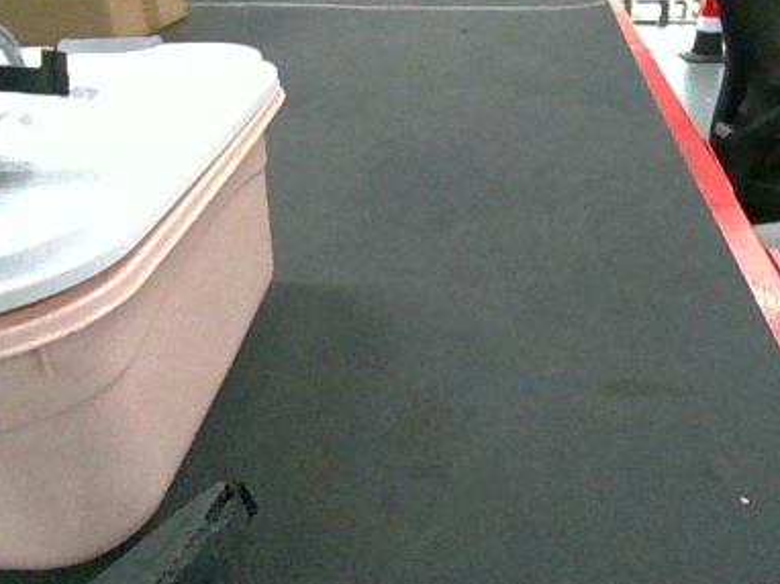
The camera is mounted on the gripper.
- What is the distance between the camera and the box at x=60, y=407?
(A) 567 mm
(B) 157 mm
(C) 298 mm
- (C)
- State whether the box at x=60, y=407 appears left or right of the gripper.
(A) right
(B) left
- (B)
